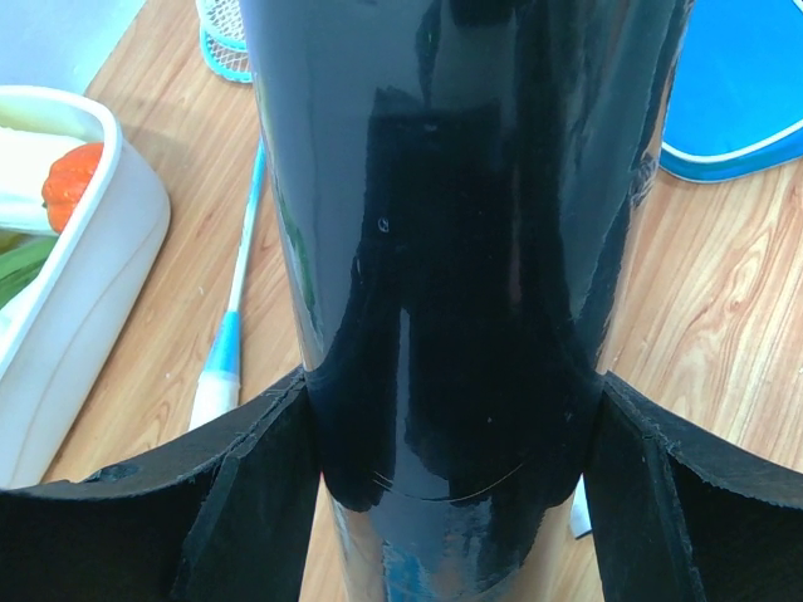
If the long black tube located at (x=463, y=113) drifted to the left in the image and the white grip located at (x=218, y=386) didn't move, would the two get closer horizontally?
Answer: Yes
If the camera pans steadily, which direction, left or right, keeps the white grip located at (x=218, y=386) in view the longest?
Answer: Left
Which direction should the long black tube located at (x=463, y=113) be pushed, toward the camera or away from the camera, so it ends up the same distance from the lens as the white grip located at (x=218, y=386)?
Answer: Away from the camera
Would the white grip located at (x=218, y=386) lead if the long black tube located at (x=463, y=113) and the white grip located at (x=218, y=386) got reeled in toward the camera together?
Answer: No
